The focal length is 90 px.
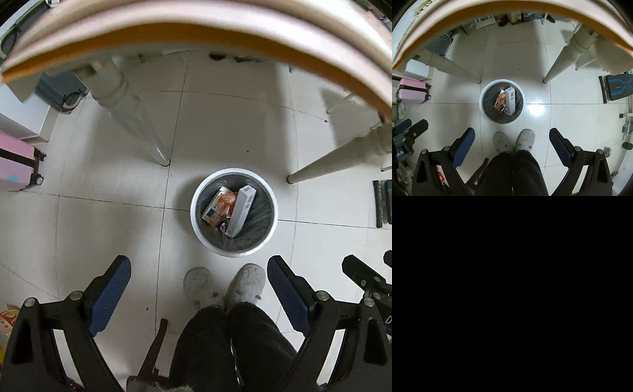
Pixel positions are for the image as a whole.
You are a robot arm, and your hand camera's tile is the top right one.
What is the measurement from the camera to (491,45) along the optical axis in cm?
59.7

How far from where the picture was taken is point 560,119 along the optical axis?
52.4 centimetres

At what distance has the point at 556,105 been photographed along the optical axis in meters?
0.530

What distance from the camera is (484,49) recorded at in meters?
0.603

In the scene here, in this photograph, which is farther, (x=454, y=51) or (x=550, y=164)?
(x=454, y=51)

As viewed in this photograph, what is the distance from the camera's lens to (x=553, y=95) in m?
0.534

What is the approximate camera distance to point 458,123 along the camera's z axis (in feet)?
1.968

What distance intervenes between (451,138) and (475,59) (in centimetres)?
66.7

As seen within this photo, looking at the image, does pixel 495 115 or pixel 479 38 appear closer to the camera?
pixel 495 115

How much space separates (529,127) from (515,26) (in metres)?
0.797

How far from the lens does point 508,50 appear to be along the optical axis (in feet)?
1.906

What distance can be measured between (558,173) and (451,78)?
45.52 inches

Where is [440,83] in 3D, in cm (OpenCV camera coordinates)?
(-64.0, -16.7, 63.2)

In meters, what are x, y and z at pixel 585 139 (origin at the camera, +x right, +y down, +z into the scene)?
(0.557, 0.276, 0.496)

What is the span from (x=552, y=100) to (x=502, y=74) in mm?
360

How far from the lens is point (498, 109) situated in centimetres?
51.5

